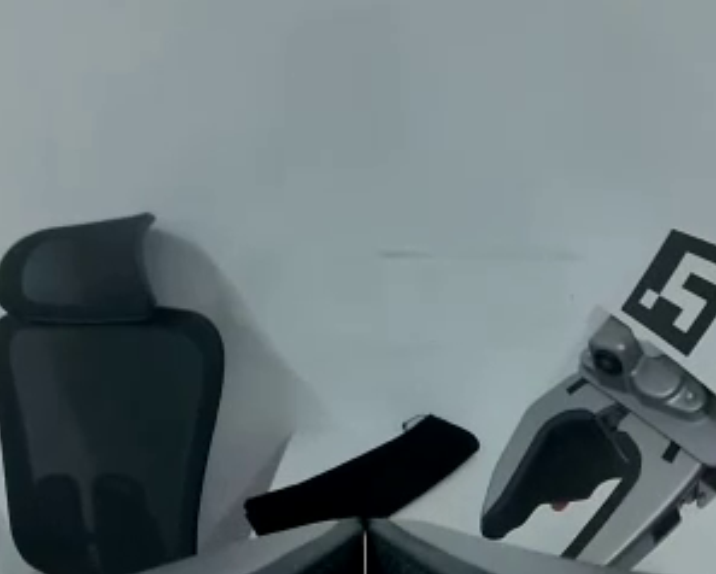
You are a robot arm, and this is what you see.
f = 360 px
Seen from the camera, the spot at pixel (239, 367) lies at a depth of 60.5 cm.
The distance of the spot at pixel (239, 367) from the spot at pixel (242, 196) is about 28.7 cm.
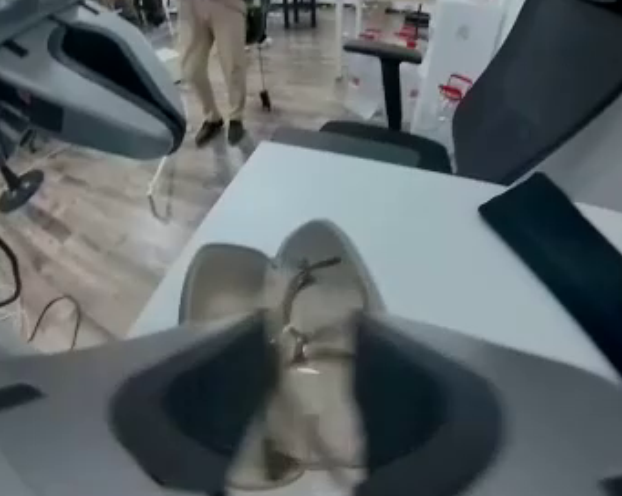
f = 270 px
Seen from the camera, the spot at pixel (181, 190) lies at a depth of 136.1 cm.
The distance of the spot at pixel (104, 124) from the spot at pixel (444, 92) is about 128.0 cm.
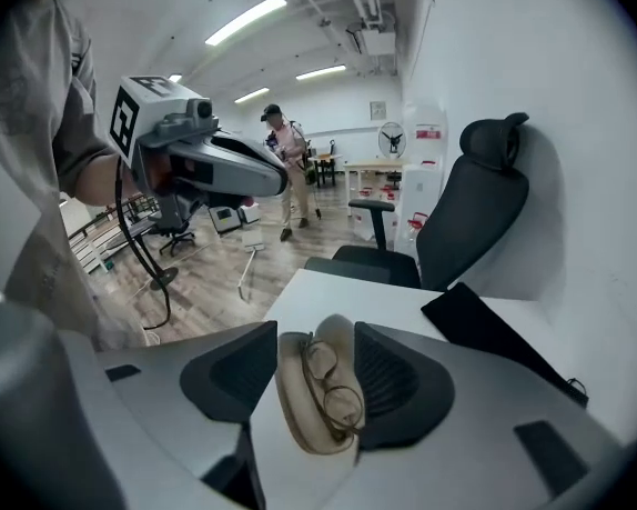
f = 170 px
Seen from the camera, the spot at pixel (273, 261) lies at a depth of 175.0 cm.
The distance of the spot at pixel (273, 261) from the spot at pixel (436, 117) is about 189.1 cm.
